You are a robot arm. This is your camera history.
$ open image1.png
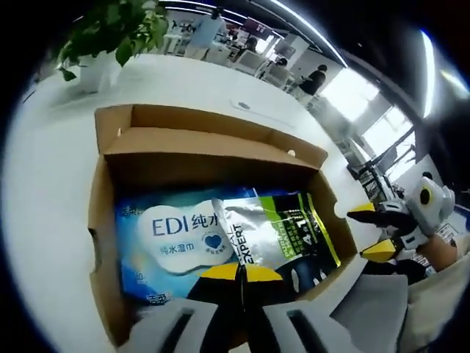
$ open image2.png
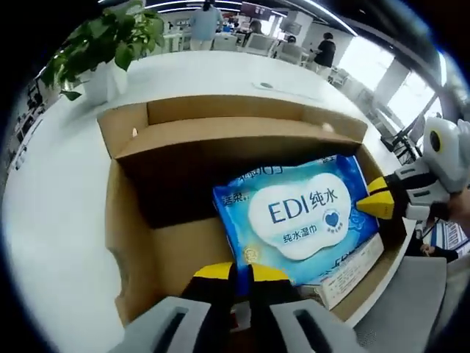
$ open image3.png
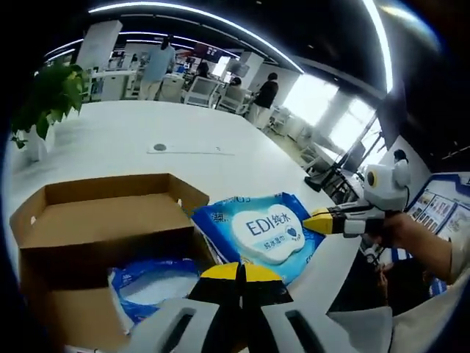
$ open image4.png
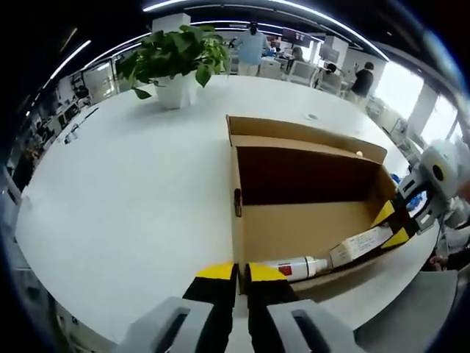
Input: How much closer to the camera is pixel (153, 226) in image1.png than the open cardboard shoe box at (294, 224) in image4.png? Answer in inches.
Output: 3.2
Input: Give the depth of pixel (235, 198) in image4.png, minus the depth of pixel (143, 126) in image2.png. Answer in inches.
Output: -1.1
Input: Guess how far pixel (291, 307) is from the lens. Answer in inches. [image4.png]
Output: 2.1
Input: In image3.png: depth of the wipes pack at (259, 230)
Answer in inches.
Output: 6.5
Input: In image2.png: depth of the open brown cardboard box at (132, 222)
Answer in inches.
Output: 3.8
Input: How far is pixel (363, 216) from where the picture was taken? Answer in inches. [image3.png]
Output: 6.5
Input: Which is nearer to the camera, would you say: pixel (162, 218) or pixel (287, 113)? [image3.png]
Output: pixel (162, 218)
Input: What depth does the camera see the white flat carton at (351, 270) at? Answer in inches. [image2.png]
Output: 4.0
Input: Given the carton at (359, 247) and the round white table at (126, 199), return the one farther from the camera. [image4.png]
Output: round white table
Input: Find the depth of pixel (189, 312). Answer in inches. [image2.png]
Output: 1.8
